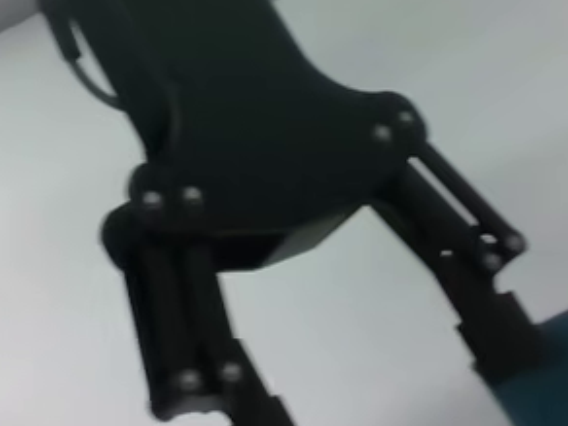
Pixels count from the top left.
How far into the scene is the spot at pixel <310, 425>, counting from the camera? The camera is 16in from the spot at pixel <310, 425>.
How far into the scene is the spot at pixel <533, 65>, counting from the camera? The camera is 20in from the spot at pixel <533, 65>.
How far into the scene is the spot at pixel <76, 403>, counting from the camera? The camera is 18in from the spot at pixel <76, 403>.
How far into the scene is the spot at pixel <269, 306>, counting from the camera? The camera is 18in from the spot at pixel <269, 306>.
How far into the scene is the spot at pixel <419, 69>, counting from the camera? The camera is 22in from the spot at pixel <419, 69>.
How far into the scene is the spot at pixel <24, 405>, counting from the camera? The camera is 19in from the spot at pixel <24, 405>.
